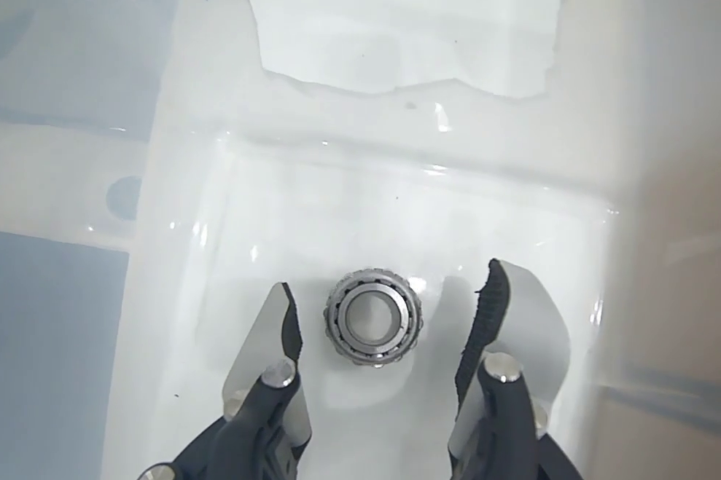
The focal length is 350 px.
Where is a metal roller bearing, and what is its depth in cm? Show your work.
Pixel: (374, 328)
Edges: (367, 268), (380, 367)
Apparent span = √((380 − 367)² + (367 − 268)²) = 100 px
True span ≈ 3.6 cm
Depth = focal length × true span / apparent span = 350 × 3.6 / 100 = 12.6 cm
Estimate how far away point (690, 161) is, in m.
0.105
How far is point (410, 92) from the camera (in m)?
0.144
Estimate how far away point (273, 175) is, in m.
0.143
